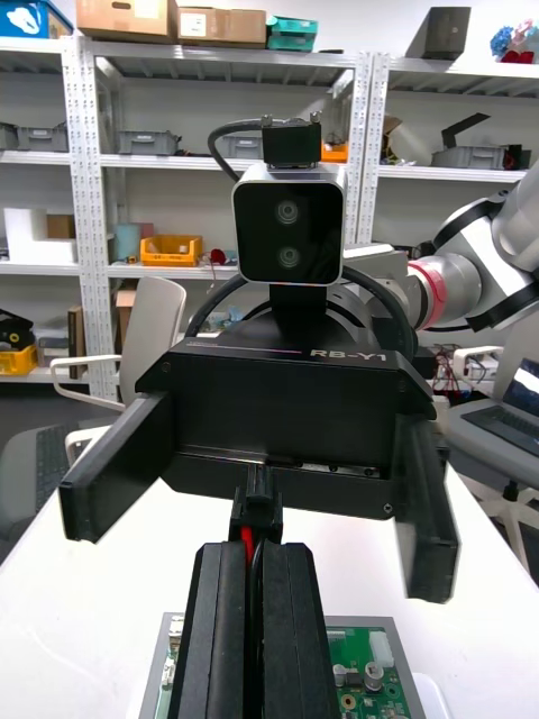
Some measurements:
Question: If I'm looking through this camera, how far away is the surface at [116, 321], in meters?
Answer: 2.713 meters.

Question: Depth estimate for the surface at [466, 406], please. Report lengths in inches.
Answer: 70.4 inches.

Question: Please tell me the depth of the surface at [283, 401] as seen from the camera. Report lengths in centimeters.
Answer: 17.4 centimeters.

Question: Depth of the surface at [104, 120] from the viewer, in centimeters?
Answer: 254.9 centimeters.

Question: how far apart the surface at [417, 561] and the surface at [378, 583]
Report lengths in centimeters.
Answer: 55.6 centimeters.

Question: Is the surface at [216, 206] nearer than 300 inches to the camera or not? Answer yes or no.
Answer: Yes.

